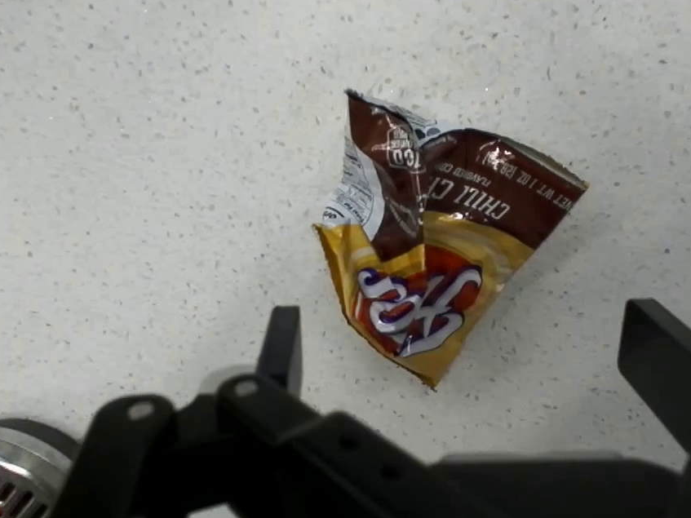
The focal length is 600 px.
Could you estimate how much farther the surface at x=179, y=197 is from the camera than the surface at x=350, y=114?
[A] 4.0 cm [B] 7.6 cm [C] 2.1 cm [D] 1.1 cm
[B]

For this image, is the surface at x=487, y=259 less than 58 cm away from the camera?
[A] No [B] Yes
[B]

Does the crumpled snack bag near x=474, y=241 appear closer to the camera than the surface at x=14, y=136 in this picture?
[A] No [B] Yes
[B]

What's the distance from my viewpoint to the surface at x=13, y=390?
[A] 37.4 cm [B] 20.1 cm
[A]

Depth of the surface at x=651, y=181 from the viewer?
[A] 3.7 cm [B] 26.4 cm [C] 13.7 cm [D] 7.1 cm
[B]

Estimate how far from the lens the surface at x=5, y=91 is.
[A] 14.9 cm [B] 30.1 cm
[B]

